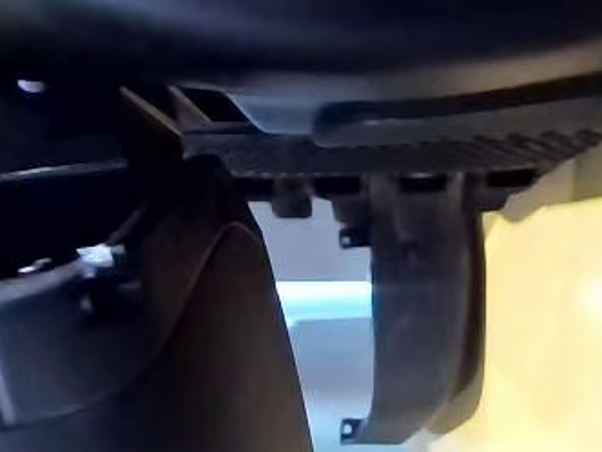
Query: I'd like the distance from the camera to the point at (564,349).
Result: Estimated at 109 mm.
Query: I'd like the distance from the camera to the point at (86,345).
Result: Estimated at 48 mm.
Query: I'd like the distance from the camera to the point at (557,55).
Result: Estimated at 56 mm.
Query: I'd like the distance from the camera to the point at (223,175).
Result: Estimated at 75 mm.
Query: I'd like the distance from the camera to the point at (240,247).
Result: Estimated at 72 mm.
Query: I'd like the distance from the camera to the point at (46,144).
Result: Estimated at 65 mm.
